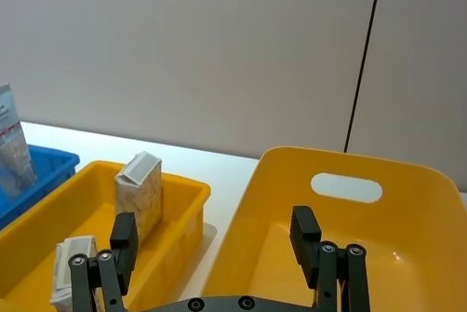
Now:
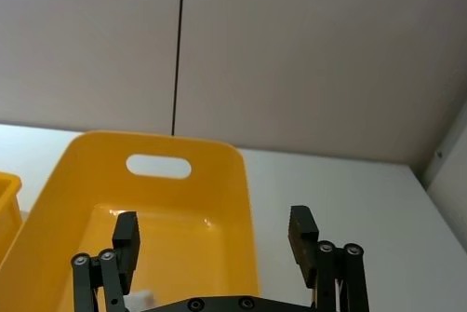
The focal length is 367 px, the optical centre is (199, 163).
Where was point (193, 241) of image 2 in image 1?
[379, 274]
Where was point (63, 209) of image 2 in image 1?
[253, 216]
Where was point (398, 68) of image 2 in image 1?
out of view
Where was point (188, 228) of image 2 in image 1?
[372, 260]
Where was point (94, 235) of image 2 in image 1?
[270, 251]
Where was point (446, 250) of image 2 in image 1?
out of view
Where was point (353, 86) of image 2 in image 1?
out of view
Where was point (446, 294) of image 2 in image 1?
out of view
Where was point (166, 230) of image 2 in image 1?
hidden
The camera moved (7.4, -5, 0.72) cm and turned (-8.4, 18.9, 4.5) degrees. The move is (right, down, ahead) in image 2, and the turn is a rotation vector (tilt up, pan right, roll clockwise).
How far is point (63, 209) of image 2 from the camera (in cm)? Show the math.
In image 1: (253, 216)
Lens distortion: small
With the camera's turn undone = (253, 216) rotated by (8.4, -18.9, -4.5) degrees = (133, 162)
Disparity in x = 133 - 63 = 70 px
Pixels from centre = 133 - 199 = -66 px
Depth = (focal length × move right - pixels from centre × move ahead) / disparity = (367 × 7.4 - (-66) × 0.72) / 70 = (2715.8 - (-47.52)) / 70 = 2763.32 / 70 = 39.5 cm
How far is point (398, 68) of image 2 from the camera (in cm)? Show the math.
In image 1: out of view, so can't triangulate
Depth ≈ 56.6 cm
